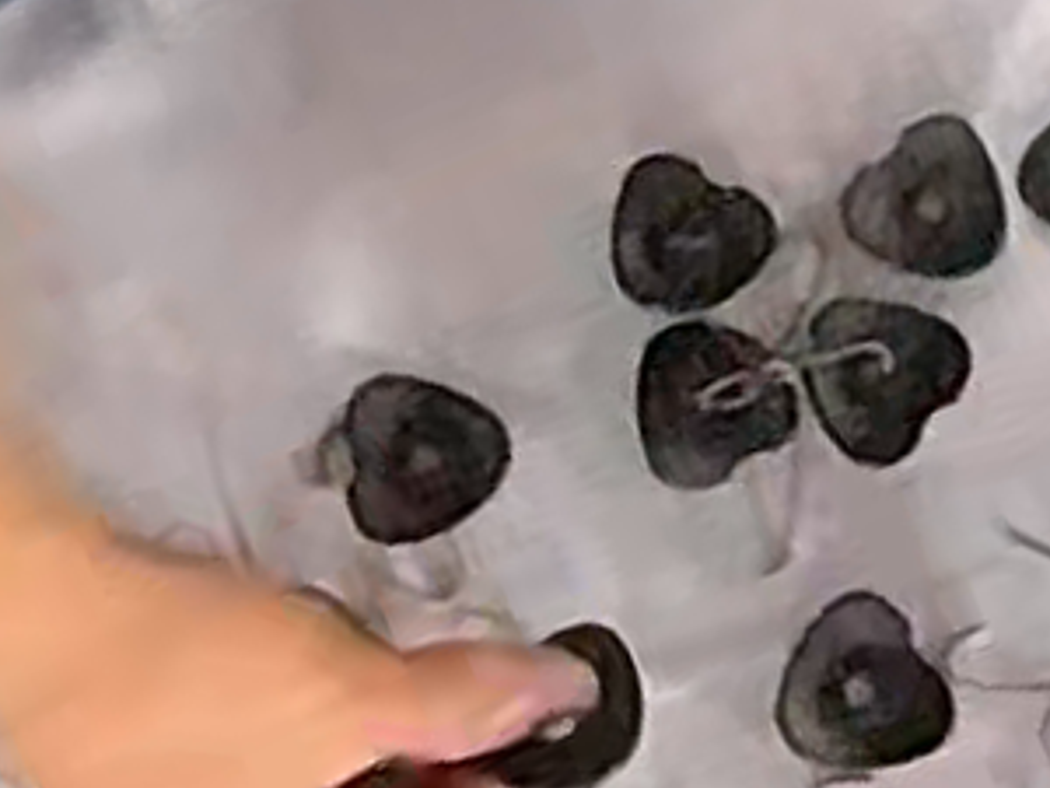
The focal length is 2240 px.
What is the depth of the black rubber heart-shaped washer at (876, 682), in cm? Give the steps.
Edge pixels: (864, 590), (864, 773)
True size ≈ 3.9 cm
Size in pixels = 773 - 590 = 183 px
Distance = focal length · true size / size in pixels = 2240 · 3.9 / 183 = 47.7 cm
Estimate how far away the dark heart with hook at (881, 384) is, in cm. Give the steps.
Edge pixels: (879, 299), (879, 468)
True size ≈ 3.7 cm
Size in pixels = 468 - 299 = 169 px
Distance = focal length · true size / size in pixels = 2240 · 3.7 / 169 = 49.0 cm
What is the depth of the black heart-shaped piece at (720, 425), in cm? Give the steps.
Edge pixels: (705, 320), (705, 489)
True size ≈ 3.7 cm
Size in pixels = 489 - 320 = 169 px
Distance = focal length · true size / size in pixels = 2240 · 3.7 / 169 = 49.0 cm
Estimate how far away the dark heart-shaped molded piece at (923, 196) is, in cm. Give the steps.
Edge pixels: (840, 199), (1004, 201)
True size ≈ 3.7 cm
Size in pixels = √((1004 - 840)² + (201 - 199)²) = 164 px
Distance = focal length · true size / size in pixels = 2240 · 3.7 / 164 = 50.5 cm
